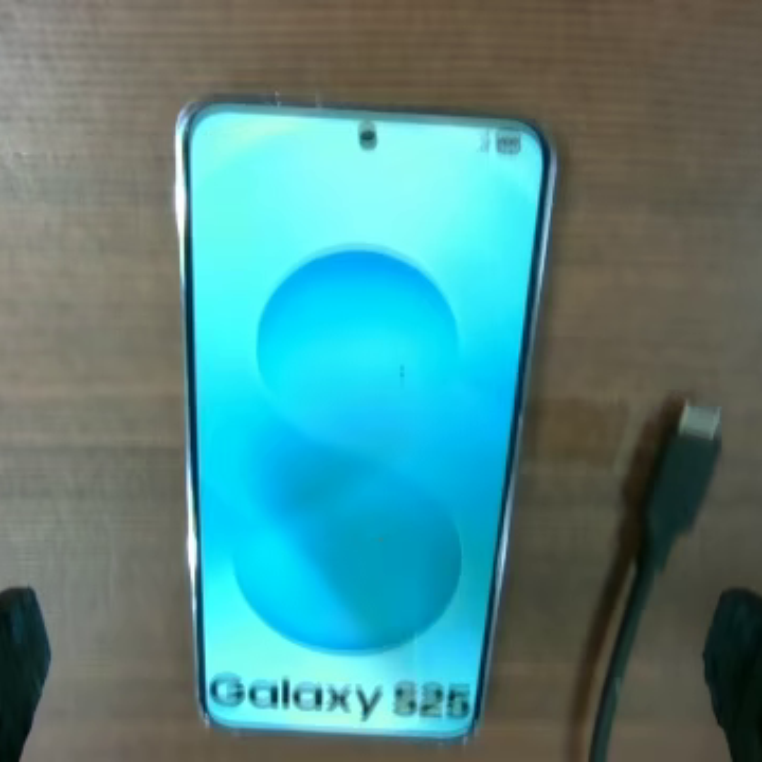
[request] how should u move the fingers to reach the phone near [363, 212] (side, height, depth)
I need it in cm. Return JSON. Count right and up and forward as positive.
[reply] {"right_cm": -0.3, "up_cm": 4.4, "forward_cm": 6.1}
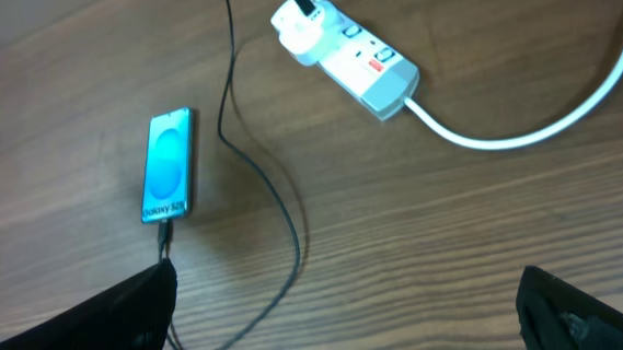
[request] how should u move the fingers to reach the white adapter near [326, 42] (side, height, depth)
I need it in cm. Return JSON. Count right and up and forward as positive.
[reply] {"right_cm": -2.4, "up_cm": 1.9, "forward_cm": 33.3}
